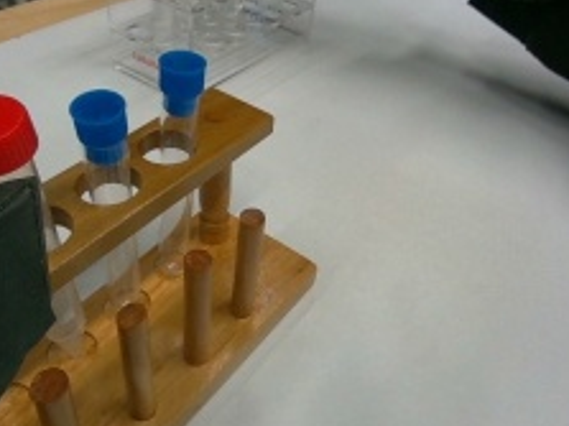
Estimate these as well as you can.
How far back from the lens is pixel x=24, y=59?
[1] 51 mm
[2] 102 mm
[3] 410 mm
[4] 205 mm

[3]

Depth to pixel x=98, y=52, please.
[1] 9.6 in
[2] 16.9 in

[2]

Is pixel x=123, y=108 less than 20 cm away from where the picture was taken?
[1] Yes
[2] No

[1]

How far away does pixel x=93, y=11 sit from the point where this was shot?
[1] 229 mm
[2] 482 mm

[2]

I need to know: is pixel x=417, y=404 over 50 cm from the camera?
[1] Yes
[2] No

[2]

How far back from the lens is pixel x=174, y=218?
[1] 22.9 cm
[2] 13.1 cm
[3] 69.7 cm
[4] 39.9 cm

[1]

